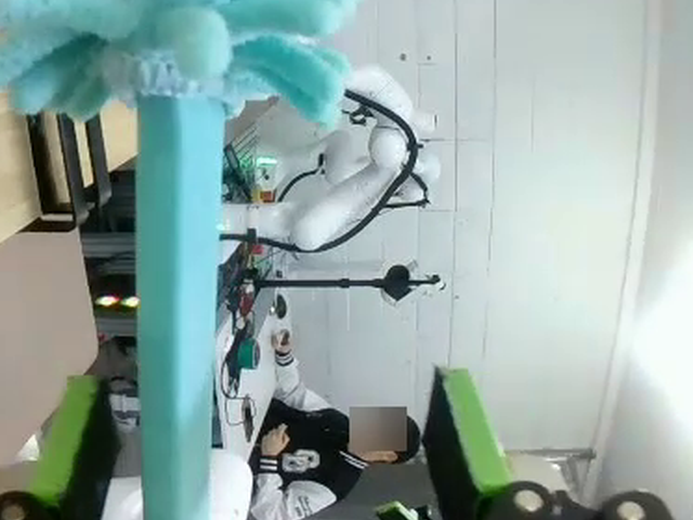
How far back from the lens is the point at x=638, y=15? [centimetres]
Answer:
287.2 centimetres
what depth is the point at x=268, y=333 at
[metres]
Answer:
2.630 metres
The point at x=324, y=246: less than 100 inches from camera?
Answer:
Yep
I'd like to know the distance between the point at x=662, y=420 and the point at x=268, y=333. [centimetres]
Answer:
191.0 centimetres
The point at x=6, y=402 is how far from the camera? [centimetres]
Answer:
74.2 centimetres
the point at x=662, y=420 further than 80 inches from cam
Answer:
Yep
